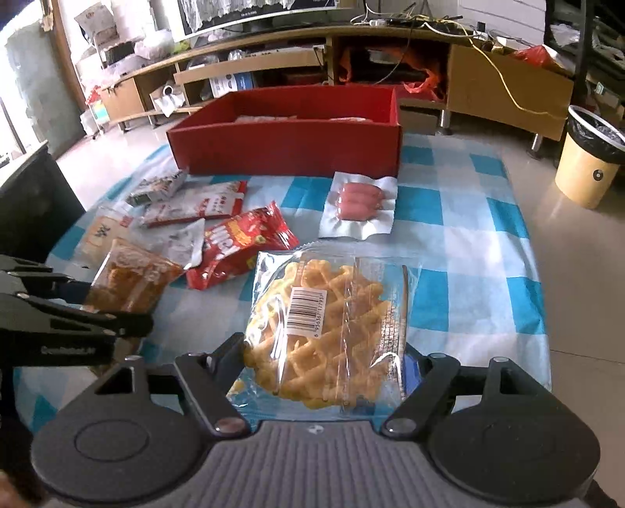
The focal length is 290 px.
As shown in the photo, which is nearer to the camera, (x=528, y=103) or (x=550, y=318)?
(x=550, y=318)

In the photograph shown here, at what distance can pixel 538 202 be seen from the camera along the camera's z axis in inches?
25.45

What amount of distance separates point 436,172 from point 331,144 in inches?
5.20

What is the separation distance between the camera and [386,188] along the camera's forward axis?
0.28 m

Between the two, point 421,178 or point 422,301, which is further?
point 421,178

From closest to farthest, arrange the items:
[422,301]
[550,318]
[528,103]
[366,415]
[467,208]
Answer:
1. [366,415]
2. [422,301]
3. [467,208]
4. [550,318]
5. [528,103]

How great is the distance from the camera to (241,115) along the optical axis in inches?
16.97

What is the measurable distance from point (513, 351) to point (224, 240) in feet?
0.83

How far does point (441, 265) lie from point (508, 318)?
71 mm

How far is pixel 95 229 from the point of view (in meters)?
0.24

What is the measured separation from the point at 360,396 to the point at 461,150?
375 mm

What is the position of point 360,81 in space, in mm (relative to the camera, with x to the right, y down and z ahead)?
(151, -644, 826)

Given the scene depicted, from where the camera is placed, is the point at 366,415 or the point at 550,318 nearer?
the point at 366,415

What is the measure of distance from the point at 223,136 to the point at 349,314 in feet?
0.89

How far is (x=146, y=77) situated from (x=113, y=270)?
5.092ft

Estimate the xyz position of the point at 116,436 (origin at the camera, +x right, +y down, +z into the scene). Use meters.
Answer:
(-0.042, 0.034, 0.043)

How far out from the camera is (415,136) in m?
0.38

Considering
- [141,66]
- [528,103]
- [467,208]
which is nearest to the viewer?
[467,208]

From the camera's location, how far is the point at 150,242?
27.7 cm

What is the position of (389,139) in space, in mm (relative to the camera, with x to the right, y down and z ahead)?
(73, -131, 261)

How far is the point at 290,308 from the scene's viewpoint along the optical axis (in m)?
0.13

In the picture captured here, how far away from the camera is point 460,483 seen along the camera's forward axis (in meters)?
0.04

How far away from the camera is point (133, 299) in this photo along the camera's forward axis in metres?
0.18
